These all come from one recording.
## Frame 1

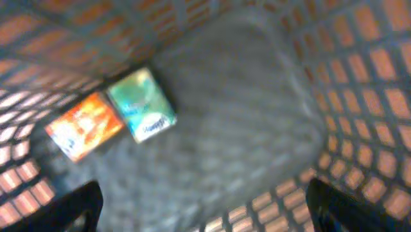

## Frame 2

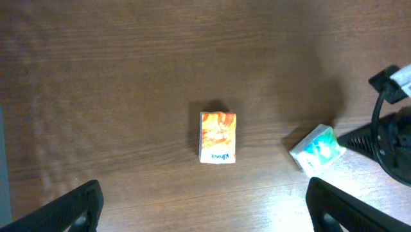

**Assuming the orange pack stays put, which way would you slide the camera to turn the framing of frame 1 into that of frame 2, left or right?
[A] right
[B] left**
B

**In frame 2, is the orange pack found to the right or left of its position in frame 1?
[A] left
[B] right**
B

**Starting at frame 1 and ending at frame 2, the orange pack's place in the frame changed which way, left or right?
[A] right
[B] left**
A

